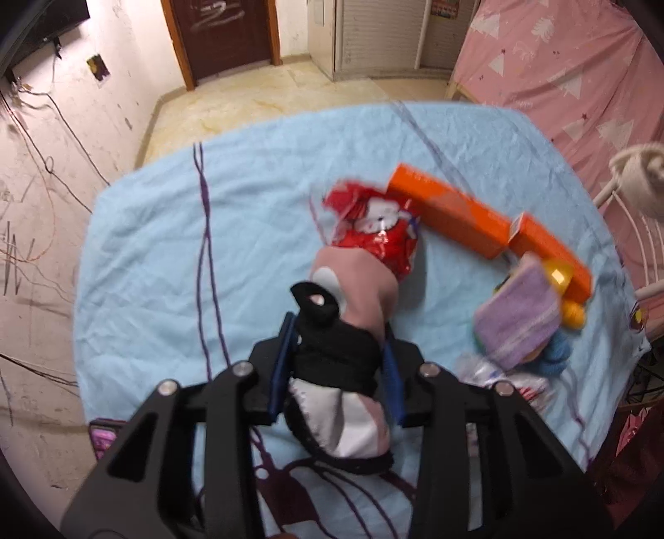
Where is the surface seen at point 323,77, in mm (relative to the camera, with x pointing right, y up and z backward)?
(-97, 1475, -1659)

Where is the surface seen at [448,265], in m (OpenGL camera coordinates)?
(0.074, -0.002, -0.157)

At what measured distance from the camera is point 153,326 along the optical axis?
0.131 meters

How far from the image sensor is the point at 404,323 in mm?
140

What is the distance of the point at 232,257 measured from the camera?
154mm

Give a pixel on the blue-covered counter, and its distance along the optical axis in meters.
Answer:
(166,249), 0.155 meters

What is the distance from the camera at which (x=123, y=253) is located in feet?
0.496

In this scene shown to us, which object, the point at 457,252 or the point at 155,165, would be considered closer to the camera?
the point at 457,252

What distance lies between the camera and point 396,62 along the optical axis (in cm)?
158.8

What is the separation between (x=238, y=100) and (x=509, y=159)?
1.910 m

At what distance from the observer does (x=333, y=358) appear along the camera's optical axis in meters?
0.093

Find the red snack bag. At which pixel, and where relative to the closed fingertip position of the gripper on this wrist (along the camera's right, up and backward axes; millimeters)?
[376, 231], offset (21, 50, 0)

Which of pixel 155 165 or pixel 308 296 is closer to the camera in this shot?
pixel 308 296

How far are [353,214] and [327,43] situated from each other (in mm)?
2014

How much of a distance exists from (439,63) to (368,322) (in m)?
2.612

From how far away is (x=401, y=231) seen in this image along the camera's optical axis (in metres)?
0.130

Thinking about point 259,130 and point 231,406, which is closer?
point 231,406

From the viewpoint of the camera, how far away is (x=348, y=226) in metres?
0.136

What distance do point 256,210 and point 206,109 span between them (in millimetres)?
1934
